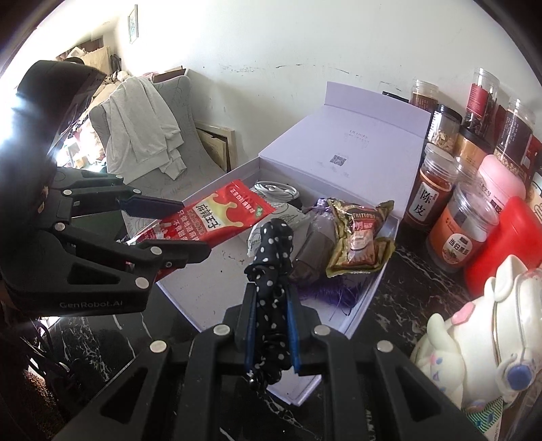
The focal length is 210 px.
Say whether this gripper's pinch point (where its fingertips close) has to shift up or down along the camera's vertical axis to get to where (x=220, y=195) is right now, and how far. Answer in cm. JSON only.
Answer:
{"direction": "up", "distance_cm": 7.2}

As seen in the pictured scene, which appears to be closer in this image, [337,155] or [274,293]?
[274,293]

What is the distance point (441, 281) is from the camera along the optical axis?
8.55 inches

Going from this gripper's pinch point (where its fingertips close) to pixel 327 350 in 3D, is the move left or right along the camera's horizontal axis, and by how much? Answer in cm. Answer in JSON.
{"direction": "right", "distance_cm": 2.0}

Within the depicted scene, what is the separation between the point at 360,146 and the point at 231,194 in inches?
8.94

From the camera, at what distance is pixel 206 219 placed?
165mm

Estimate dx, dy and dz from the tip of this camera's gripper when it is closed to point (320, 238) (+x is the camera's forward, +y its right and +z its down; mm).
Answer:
(82, 52, -33)

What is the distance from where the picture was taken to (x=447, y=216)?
0.208 meters

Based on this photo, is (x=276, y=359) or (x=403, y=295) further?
(x=403, y=295)

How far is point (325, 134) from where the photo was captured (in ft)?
1.025

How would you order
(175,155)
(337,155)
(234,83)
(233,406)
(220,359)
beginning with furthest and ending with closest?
(175,155)
(234,83)
(337,155)
(233,406)
(220,359)

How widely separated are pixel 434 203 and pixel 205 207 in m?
0.309

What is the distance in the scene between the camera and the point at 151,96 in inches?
23.44

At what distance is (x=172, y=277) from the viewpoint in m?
0.227

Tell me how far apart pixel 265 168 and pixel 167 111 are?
0.675 metres

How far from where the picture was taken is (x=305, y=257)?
0.194 m

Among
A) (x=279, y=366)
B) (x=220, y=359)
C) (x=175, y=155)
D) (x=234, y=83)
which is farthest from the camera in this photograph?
(x=175, y=155)

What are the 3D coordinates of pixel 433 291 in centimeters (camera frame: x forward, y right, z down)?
(20.9, 22.2, 7.7)

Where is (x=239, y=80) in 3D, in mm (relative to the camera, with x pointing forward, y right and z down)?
(598, -110, -558)

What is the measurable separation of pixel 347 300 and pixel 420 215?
19.6 centimetres

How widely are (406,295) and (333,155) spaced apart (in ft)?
0.711

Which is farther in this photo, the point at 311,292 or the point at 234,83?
the point at 234,83

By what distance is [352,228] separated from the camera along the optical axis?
0.191m

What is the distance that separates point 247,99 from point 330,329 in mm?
774

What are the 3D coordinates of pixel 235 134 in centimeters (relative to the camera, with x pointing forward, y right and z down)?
(78.9, -14.0, -41.4)

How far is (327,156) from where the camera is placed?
0.923 ft

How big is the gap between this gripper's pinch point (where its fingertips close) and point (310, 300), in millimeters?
95
